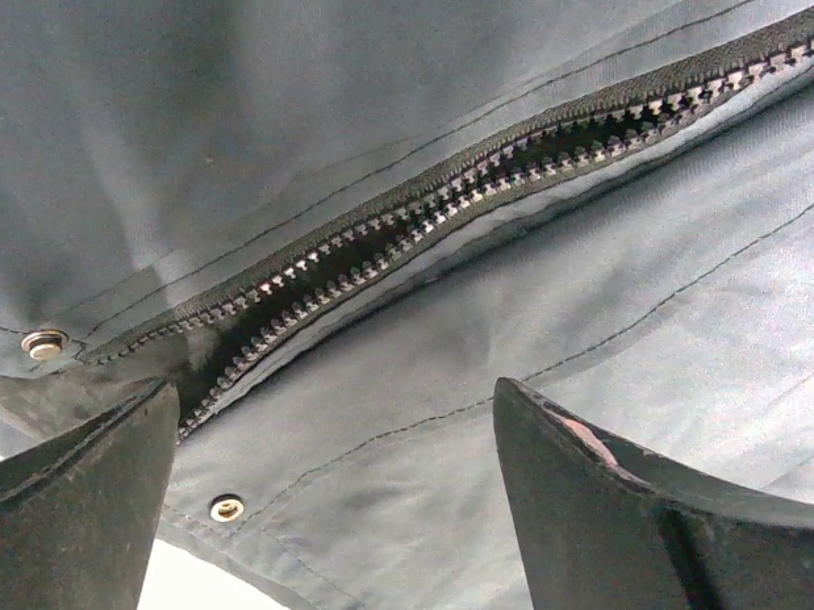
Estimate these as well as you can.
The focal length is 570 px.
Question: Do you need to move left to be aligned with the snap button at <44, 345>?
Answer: Yes

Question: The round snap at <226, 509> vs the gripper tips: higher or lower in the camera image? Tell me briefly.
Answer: The round snap at <226, 509> is lower in the camera image.

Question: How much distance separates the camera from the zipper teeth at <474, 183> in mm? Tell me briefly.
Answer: The depth at the zipper teeth at <474, 183> is 127 mm.

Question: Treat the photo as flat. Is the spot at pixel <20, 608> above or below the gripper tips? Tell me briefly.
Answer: In the photo, the spot at pixel <20, 608> is below the gripper tips.

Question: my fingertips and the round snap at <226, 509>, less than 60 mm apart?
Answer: No

